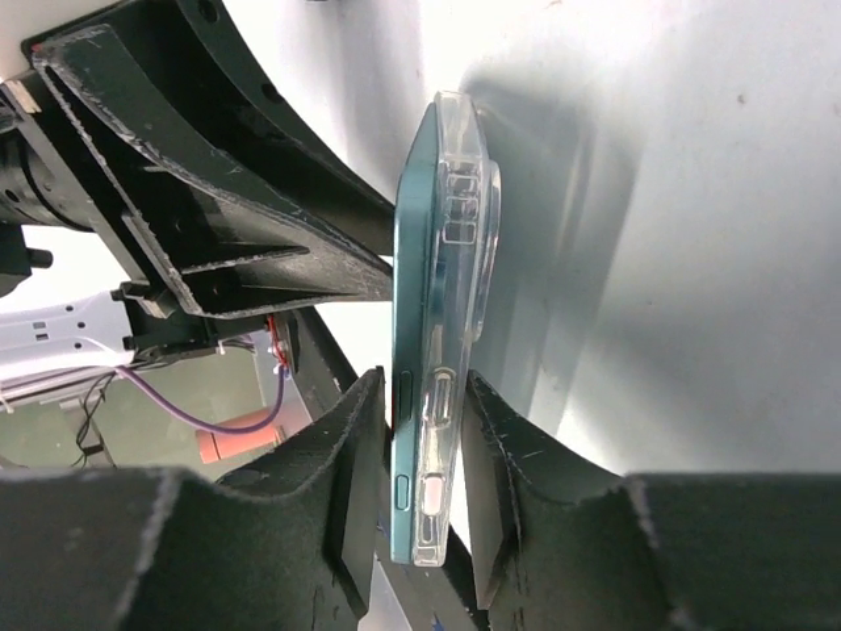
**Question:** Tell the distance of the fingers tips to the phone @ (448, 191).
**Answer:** Something like 6.4 cm.

